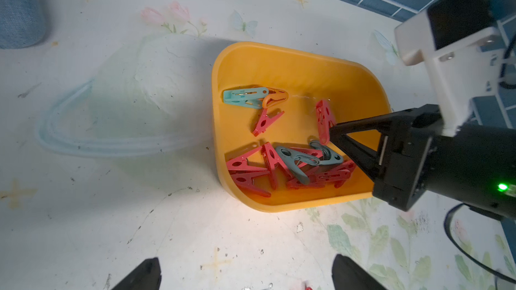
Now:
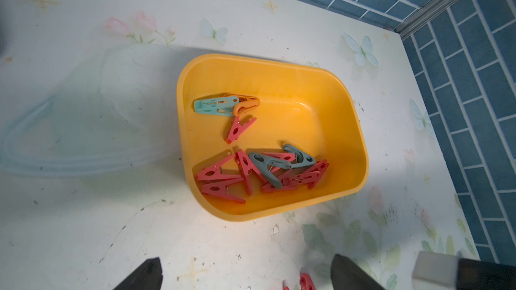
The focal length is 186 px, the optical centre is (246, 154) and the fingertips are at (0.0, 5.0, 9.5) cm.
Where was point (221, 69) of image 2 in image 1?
[253, 59]
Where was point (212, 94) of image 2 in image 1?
[241, 85]
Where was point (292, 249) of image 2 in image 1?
[315, 250]
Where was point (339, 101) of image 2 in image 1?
[372, 97]
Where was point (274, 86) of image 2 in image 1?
[304, 80]
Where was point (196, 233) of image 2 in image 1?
[220, 223]
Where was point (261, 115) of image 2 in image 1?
[288, 110]
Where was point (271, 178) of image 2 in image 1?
[298, 172]
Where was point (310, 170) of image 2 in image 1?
[338, 168]
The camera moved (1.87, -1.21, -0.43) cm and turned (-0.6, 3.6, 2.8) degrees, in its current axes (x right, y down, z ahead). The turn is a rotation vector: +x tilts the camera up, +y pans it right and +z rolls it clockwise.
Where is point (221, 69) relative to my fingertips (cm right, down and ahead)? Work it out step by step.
In image 1: (253, 59)
Lens distortion: small
With the camera's turn undone = (253, 59) rotated by (0.6, -3.6, -2.8) degrees = (237, 57)
Parallax in x = 237 - 221 = 16 px
Pixels from centre = 237 - 246 = -9 px
Depth = (focal length × move right - pixels from centre × move ahead) / parallax = (186 × 1.87 - (-9) × (-0.43)) / 16 = (347.82 - 3.87) / 16 = 343.95 / 16 = 21.5 cm
Right of the camera ≈ -2.8 cm
Down from the camera ≈ -9.2 cm
Offset = (right, down, depth) - fingertips = (-2.8, -9.2, 21.5) - (0.0, 5.0, 9.5) = (-2.8, -14.2, 12.0) cm
Between the fingers? no
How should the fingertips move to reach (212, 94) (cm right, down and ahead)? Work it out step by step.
In image 1: (241, 85)
Lens distortion: small
With the camera's turn undone = (241, 85) rotated by (0.6, -3.6, -2.8) degrees = (226, 83)
Parallax in x = 226 - 212 = 14 px
Pixels from centre = 226 - 246 = -20 px
Depth = (focal length × move right - pixels from centre × move ahead) / parallax = (186 × 1.87 - (-20) × (-0.43)) / 14 = (347.82 - 8.6) / 14 = 339.22 / 14 = 24.2 cm
Right of the camera ≈ -4.3 cm
Down from the camera ≈ -7.3 cm
Offset = (right, down, depth) - fingertips = (-4.3, -7.3, 24.2) - (0.0, 5.0, 9.5) = (-4.3, -12.3, 14.7) cm
Between the fingers? no
